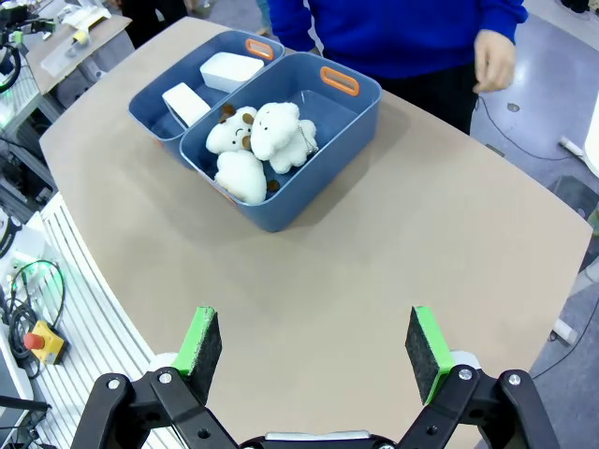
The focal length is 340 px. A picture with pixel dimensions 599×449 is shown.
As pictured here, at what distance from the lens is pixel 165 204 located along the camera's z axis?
557 mm

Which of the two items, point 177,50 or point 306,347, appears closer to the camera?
point 306,347

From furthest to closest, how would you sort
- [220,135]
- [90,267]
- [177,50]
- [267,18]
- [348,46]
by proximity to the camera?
[267,18]
[177,50]
[90,267]
[348,46]
[220,135]

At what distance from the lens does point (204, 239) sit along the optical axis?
512mm

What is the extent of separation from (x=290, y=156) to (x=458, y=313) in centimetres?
32.4

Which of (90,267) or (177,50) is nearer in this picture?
(90,267)

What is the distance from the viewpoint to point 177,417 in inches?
2.99

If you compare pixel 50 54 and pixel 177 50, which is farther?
pixel 50 54

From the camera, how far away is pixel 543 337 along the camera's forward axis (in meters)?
0.36

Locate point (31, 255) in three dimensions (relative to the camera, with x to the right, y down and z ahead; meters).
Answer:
(-0.720, 0.066, 0.704)

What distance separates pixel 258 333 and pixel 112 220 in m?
0.36

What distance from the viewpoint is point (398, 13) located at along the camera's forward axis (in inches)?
20.51

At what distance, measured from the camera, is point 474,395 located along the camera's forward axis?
8.4 centimetres

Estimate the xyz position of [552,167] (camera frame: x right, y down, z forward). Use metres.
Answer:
(1.293, -0.324, 1.381)

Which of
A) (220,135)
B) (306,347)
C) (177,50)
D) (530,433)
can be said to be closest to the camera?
(530,433)

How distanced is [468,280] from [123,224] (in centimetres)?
56.9

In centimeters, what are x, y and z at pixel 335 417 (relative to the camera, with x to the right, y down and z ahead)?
(4.3, 23.0, 37.4)

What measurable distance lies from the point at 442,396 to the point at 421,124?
0.54m

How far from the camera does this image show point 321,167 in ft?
1.49

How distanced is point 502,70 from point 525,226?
0.921 ft

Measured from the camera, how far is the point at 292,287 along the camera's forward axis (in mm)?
457

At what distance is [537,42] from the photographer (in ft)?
6.02

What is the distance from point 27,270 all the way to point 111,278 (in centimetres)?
46.0
